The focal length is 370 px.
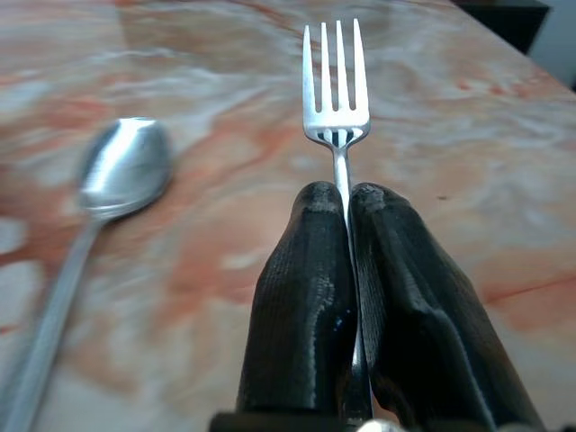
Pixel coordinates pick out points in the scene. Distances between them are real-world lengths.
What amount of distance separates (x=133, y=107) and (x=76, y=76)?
3.12 inches

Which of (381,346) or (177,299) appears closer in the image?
(381,346)

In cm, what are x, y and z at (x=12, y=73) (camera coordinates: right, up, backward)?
(-20.3, 10.2, -26.5)

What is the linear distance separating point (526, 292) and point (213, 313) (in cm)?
11.0

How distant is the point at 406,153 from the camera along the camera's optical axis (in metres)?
0.188

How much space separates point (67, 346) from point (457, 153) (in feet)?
0.630

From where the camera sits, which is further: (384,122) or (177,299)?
(384,122)

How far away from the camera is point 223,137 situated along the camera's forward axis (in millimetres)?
194

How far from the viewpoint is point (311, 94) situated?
0.500 ft

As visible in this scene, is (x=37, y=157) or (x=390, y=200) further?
(x=37, y=157)

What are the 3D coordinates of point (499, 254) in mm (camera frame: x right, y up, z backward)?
(83, -17, -140)

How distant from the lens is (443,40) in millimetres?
346

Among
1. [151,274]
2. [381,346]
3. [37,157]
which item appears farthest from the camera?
[37,157]

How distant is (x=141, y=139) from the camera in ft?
0.561

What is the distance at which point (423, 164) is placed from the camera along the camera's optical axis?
0.181 meters

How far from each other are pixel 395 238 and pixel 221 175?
11.4 centimetres

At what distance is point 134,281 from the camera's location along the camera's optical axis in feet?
0.416

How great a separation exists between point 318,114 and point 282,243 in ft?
0.270

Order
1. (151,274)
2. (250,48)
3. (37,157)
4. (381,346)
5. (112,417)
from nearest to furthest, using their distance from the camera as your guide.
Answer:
(381,346), (112,417), (151,274), (37,157), (250,48)

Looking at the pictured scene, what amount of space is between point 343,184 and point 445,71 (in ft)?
0.706

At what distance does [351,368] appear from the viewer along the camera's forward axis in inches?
2.56

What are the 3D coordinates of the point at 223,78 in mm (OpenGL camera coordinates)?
(-46, 96, -261)

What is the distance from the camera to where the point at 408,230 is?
69 mm
